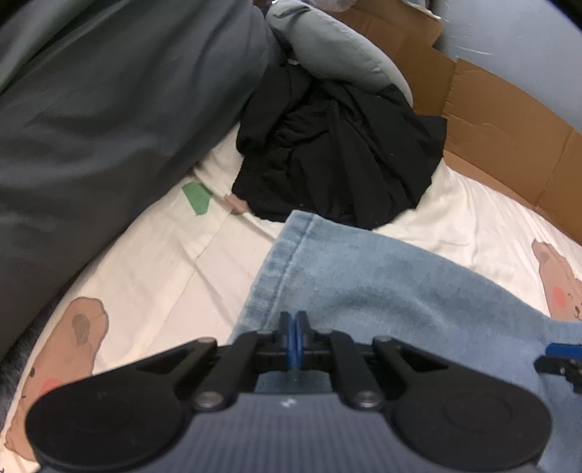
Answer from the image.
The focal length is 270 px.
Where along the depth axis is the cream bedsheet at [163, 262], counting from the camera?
~0.233 m.

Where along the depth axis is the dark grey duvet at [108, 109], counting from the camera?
~0.180 m.

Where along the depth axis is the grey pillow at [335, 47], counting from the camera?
~0.255 m.

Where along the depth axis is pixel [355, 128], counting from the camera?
~0.271 m.

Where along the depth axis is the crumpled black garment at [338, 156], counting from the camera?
~0.269 m.

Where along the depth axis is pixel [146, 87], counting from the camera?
~0.198 m.

